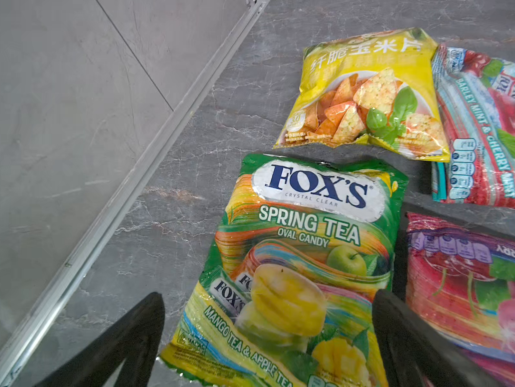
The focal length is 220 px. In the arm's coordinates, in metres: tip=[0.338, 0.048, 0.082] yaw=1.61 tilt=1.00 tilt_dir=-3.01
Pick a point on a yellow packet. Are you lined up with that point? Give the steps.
Yellow packet: pixel (366, 100)
Spot straight below the gripper: (278, 310)
Offset right in the picture ≈ 0.073 m
Offset up in the picture ≈ 0.132 m
Picture right, in the arm's axes = (cos(yaw), sin(yaw)) = (cos(1.61), sin(1.61)) = (-0.039, 0.999)
Picture up, in the arm's axes = (-sin(yaw), cos(yaw)) = (-0.999, -0.039)
Move = offset right * picture right + offset up * picture up = 0.073 * (-0.039, 0.999) + 0.132 * (-0.999, -0.039) = (-0.135, 0.068) m
Target = tip + move = (0.338, 0.048) + (-0.135, 0.068) = (0.203, 0.116) m
Distance to move = sqrt((-0.135)^2 + 0.068^2) = 0.151 m
Lined up (within 0.02 m)? 0.151 >= 0.02, so no
